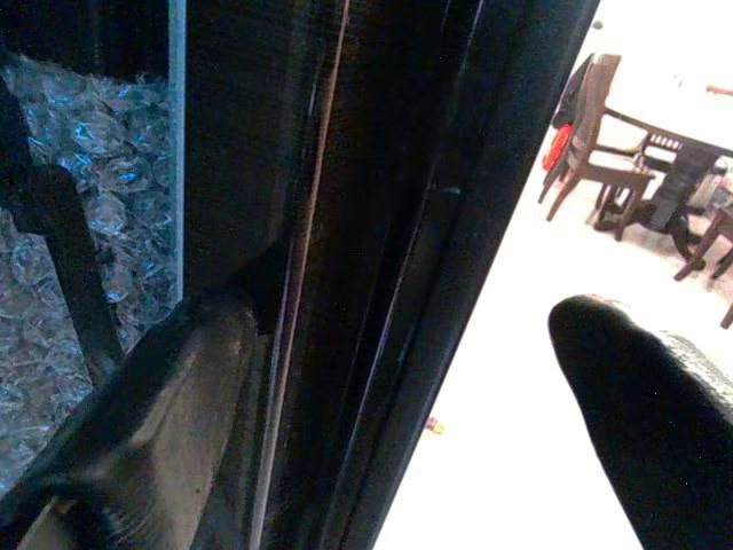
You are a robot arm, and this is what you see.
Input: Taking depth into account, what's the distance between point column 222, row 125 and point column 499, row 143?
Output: Roughly 5.5 cm.
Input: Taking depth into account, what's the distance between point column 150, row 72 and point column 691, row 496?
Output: Roughly 11.5 cm.
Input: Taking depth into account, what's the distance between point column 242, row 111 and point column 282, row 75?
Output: Roughly 1.1 cm.
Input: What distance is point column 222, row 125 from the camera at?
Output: Somewhere near 8.2 cm.
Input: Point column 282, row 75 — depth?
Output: Somewhere near 7.4 cm.
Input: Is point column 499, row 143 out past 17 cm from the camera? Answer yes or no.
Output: no
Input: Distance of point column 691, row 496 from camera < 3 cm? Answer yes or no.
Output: no
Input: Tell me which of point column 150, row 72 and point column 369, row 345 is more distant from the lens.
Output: Point column 369, row 345, by depth.
